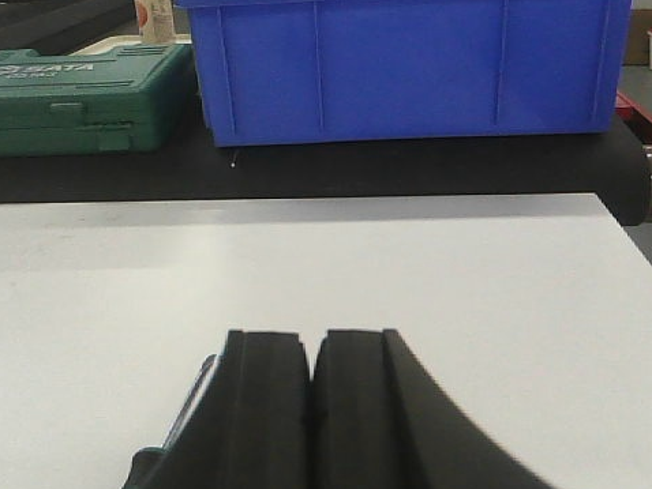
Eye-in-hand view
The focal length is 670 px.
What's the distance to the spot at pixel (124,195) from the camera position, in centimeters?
The spot at pixel (124,195) sits about 74.8 cm away.
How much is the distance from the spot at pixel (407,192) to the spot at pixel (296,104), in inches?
Estimated: 6.1 in.
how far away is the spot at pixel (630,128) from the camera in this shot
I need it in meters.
0.784 m from the camera.
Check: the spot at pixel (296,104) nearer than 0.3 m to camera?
No.
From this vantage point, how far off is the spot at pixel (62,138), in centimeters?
76.3 cm from the camera.
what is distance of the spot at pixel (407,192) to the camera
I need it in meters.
Approximately 0.722 m.
